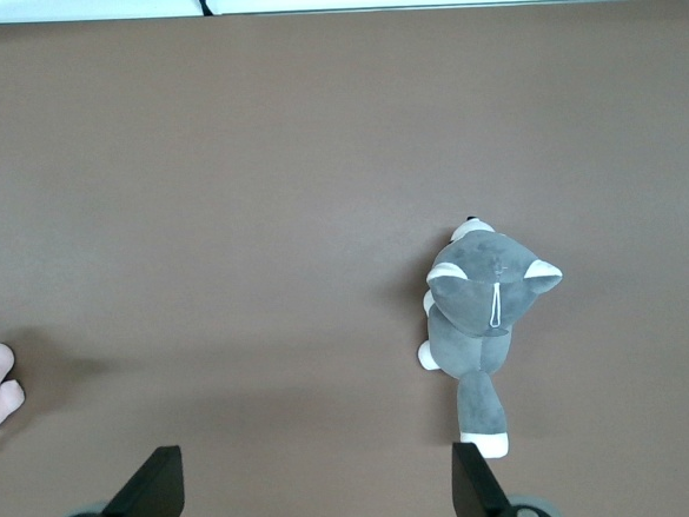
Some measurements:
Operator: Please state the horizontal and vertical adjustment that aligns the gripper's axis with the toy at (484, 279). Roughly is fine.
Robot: right by 153mm, then up by 29mm
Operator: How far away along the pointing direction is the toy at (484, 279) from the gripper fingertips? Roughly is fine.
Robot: about 307mm
